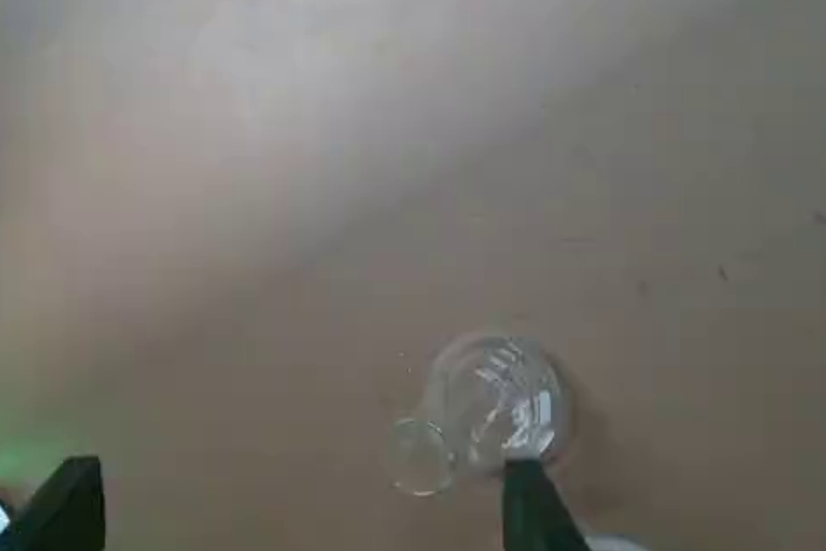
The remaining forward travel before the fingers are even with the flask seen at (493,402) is 27.3 cm.
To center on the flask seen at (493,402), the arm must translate right.
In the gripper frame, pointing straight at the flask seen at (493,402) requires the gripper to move down.
